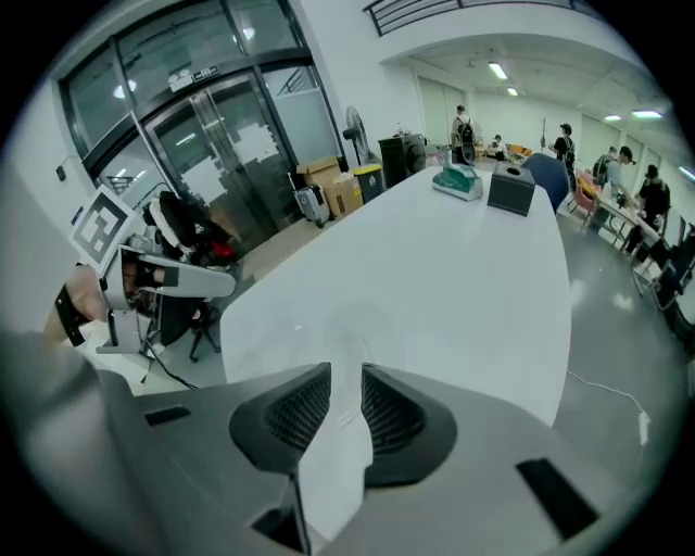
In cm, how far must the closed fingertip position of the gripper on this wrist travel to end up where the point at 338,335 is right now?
13.2

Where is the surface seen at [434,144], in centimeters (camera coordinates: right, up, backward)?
(197.3, 311.1, -274.0)

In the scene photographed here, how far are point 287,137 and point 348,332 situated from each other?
292.5cm

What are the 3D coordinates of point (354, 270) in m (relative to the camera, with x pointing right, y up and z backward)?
(0.016, 0.026, -0.322)

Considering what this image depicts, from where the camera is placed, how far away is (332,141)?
2.308 meters

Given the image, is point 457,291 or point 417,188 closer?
point 457,291

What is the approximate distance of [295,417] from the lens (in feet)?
0.236

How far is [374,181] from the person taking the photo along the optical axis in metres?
2.096

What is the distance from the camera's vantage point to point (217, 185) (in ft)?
5.627

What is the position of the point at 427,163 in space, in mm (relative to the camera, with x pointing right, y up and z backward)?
(1543, 2308, -2528)

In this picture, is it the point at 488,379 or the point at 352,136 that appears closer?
the point at 488,379

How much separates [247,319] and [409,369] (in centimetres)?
31.4

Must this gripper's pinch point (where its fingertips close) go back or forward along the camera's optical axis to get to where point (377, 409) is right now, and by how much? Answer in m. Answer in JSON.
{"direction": "back", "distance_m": 0.021}

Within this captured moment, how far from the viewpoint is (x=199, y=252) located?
1680mm

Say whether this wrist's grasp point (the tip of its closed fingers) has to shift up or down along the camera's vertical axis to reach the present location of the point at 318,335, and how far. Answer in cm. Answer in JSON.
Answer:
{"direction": "down", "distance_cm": 2.5}

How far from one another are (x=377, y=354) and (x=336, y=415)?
91 mm

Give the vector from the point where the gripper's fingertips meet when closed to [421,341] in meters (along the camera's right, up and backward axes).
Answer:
(0.106, -0.022, -0.091)

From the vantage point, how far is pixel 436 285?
24.8 centimetres

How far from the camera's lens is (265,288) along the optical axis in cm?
36.3

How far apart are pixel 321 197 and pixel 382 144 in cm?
149.4

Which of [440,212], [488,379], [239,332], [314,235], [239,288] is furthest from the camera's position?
[314,235]

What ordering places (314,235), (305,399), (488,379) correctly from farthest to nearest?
(314,235), (488,379), (305,399)

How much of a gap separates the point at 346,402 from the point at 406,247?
29.7cm

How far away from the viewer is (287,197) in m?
2.383

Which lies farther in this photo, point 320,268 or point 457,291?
point 320,268

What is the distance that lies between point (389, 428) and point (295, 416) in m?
0.052

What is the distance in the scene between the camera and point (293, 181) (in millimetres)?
2162
